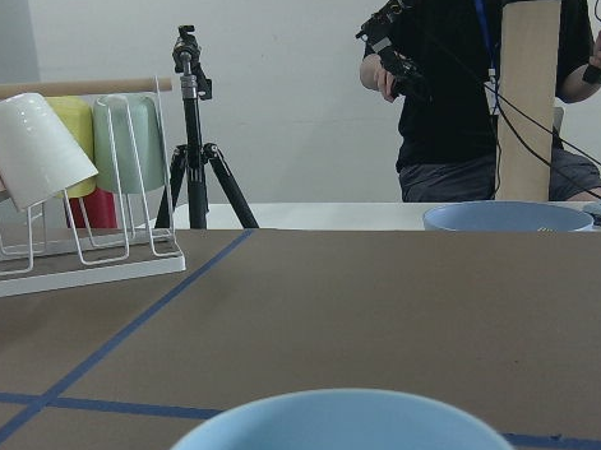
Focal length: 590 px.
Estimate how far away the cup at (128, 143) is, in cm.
54.8
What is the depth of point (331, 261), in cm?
56.3
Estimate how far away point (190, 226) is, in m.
0.830
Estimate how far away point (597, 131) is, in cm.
226.6
